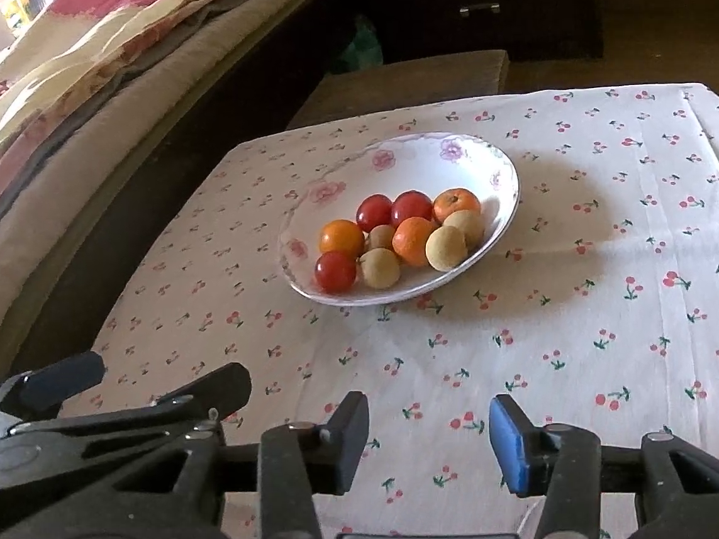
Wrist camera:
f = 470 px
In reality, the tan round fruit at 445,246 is 2.6 centimeters wide.
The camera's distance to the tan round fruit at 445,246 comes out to 29.1 centimeters.
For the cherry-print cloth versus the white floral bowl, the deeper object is the white floral bowl.
